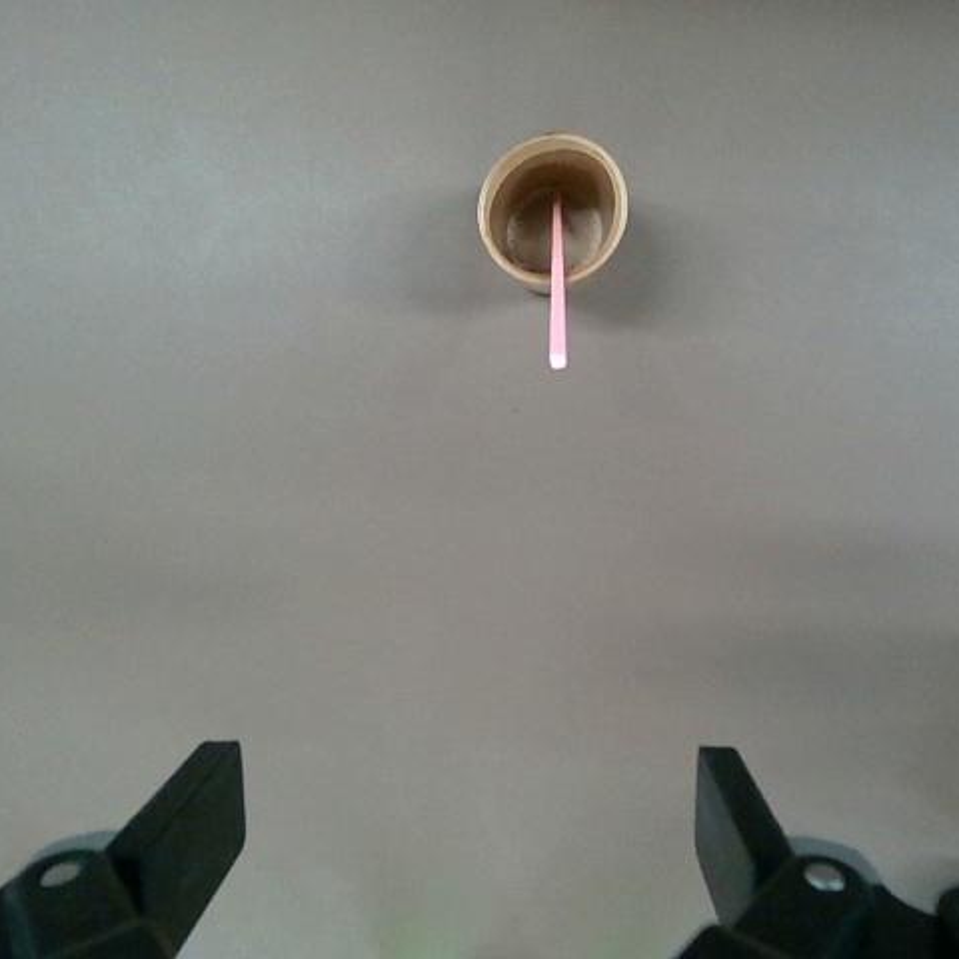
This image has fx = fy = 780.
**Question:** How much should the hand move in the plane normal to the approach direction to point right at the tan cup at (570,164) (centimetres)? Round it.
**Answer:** The sideways and vertical offset from the gripper's axis to the tan cup at (570,164) is 4 centimetres right and 21 centimetres up.

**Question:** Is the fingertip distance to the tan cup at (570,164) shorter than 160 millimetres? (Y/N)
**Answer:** N

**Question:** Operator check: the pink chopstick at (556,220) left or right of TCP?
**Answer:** Hmm, right.

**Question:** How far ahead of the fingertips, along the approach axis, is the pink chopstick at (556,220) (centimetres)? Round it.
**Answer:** 34 centimetres more.

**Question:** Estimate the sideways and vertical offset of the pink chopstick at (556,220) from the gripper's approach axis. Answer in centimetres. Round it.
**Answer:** Move the gripper 3 centimetres right and 18 centimetres up.

